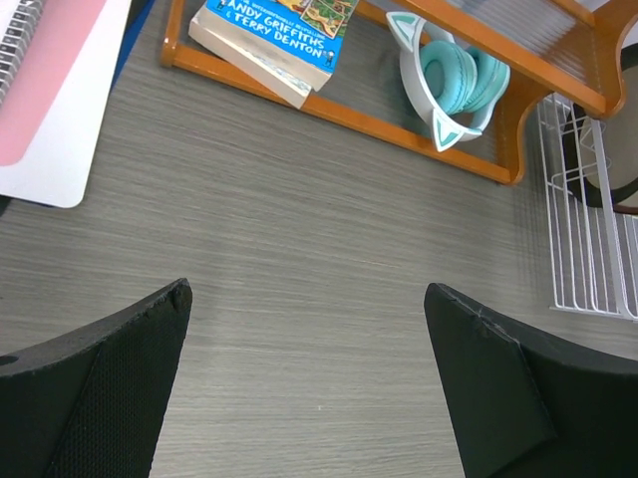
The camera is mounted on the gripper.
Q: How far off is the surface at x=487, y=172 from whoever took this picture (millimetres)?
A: About 542mm.
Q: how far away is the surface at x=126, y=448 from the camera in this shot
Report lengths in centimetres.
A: 9.8cm, roughly.
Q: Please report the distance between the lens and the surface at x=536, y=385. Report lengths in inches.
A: Depth: 3.1in.
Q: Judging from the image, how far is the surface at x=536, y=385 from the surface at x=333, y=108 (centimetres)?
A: approx 40.4cm
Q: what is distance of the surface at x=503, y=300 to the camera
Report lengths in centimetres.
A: It's 53.6cm away.
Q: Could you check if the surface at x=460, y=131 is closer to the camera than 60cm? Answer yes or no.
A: Yes.
